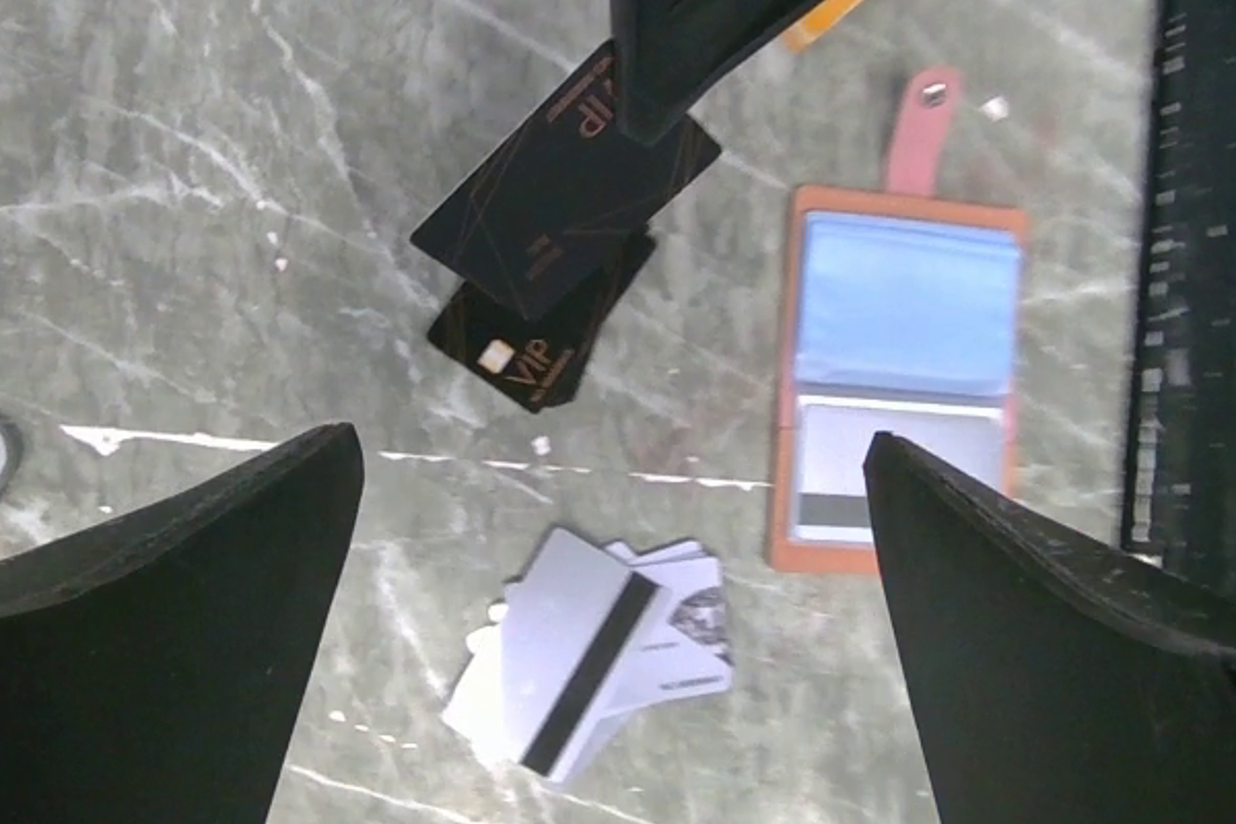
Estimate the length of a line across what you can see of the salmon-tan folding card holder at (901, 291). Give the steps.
Actual size ≈ 10.0 cm
Opposite edges: (784, 315), (1014, 328)
Size in pixels = sqrt((1014 - 784)^2 + (328 - 315)^2) = 230 px
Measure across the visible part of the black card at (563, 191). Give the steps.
Actual size ≈ 4.9 cm
Opposite edges: (509, 137), (620, 248)
Size in pixels = sqrt((620 - 509)^2 + (248 - 137)^2) = 157 px
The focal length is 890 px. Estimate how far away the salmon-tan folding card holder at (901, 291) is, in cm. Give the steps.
Depth = focal length * actual size / size in pixels = 890 * 10.0 / 230 = 38.7 cm
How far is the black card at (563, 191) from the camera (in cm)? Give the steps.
Depth = focal length * actual size / size in pixels = 890 * 4.9 / 157 = 27.8 cm
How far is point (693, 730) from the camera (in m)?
0.36
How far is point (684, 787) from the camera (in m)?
0.36
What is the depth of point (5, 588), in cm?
7.9
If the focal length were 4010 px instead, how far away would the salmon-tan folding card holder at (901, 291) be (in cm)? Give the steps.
Depth = focal length * actual size / size in pixels = 4010 * 10.0 / 230 = 174.3 cm
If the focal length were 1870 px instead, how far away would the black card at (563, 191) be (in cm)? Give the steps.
Depth = focal length * actual size / size in pixels = 1870 * 4.9 / 157 = 58.4 cm
